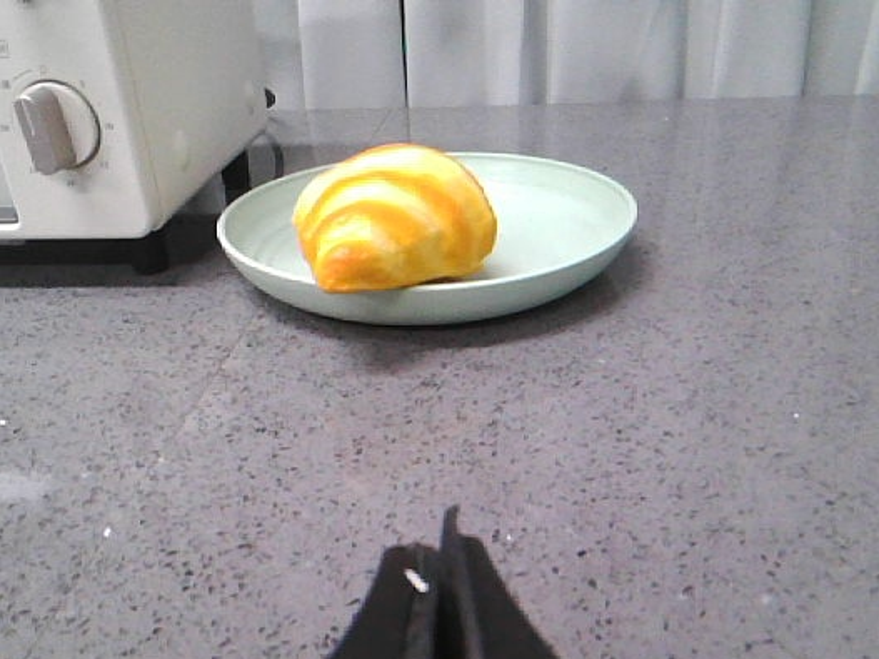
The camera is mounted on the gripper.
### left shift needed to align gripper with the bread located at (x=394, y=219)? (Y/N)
Y

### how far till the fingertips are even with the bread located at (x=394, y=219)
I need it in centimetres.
Roughly 20.2 cm ahead of the tips.

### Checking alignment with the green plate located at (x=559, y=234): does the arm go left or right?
Right, that's it.

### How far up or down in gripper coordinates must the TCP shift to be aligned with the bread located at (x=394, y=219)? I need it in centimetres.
Go 2.1 cm up.

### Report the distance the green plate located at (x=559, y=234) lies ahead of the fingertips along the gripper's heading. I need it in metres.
0.310 m in the pointing direction.

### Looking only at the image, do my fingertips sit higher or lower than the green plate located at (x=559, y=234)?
In the image, the fingertips appear lower than the green plate located at (x=559, y=234).

